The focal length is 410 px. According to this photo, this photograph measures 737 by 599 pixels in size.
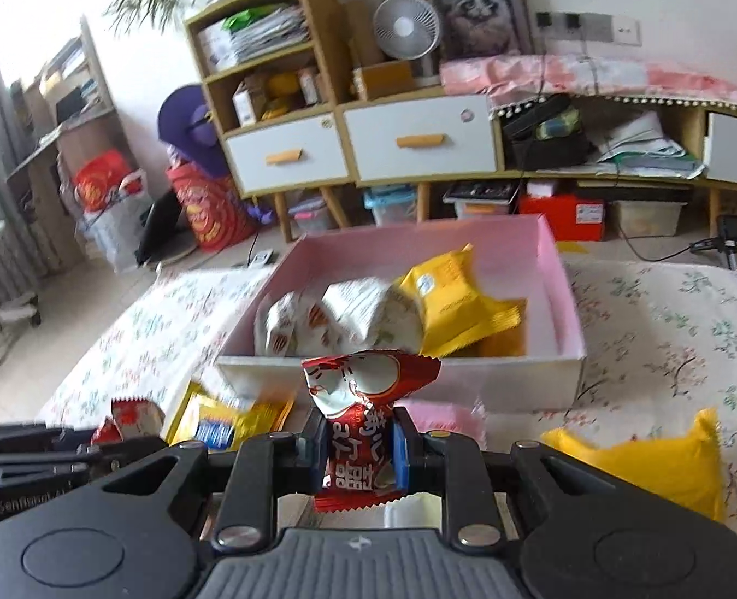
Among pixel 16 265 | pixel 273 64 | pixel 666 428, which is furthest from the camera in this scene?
pixel 16 265

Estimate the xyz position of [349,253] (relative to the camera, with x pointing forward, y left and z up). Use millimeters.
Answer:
(423, 19, 48)

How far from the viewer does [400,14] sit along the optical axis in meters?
0.852

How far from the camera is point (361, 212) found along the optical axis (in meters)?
1.231

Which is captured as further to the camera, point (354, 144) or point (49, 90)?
point (49, 90)

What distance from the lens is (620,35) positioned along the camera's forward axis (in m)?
0.800

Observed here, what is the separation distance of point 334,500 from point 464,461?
0.157 ft

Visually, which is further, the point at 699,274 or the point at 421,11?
the point at 421,11

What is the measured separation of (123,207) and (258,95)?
0.762 metres

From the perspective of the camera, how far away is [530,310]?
0.318 metres

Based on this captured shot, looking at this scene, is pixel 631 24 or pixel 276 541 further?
pixel 631 24

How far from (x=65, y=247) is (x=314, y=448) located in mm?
2423

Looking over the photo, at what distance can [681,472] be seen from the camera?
0.444ft

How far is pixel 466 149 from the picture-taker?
919mm

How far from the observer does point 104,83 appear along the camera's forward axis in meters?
1.381

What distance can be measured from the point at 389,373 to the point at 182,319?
1.260 ft

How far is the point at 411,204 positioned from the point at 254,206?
0.551m

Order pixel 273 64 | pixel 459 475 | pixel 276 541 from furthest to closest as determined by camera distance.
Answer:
pixel 273 64, pixel 459 475, pixel 276 541

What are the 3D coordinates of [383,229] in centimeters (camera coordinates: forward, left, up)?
(40.3, -1.5, 6.9)

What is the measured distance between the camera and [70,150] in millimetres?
1344

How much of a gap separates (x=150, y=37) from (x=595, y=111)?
5.105ft

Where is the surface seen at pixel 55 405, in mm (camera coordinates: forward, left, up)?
(355, 362, -117)

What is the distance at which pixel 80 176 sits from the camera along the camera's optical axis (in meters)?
1.315
